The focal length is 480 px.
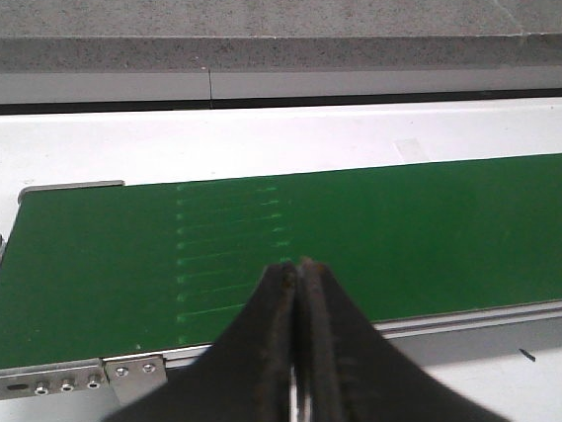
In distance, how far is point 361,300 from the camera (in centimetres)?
33.0

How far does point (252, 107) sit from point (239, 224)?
269 millimetres

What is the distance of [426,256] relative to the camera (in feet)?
1.176

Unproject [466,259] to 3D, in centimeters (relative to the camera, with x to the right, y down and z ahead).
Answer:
(13.7, 3.6, 35.7)

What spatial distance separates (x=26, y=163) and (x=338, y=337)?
0.515 metres

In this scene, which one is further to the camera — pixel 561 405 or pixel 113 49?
pixel 113 49

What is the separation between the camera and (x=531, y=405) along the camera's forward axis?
1.171 ft

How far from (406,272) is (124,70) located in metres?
0.385

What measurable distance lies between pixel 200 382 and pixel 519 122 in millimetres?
633

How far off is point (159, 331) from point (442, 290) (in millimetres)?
191

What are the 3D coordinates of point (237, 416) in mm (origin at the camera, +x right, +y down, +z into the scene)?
(-5, 23, 57)

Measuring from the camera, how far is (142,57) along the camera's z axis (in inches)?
20.92

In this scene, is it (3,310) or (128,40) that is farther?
(128,40)

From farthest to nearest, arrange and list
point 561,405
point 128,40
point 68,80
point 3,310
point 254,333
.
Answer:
1. point 68,80
2. point 128,40
3. point 561,405
4. point 3,310
5. point 254,333

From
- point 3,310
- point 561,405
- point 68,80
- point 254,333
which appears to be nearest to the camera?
point 254,333

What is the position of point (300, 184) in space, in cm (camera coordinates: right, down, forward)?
(1.7, -2.3, 40.7)

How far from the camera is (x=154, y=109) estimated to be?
1.930 feet

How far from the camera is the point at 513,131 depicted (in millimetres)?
586

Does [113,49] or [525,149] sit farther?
[525,149]

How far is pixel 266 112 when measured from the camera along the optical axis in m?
0.594

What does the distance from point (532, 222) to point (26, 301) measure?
374 millimetres

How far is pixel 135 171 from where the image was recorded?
0.511 meters

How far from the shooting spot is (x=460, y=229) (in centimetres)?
37.7
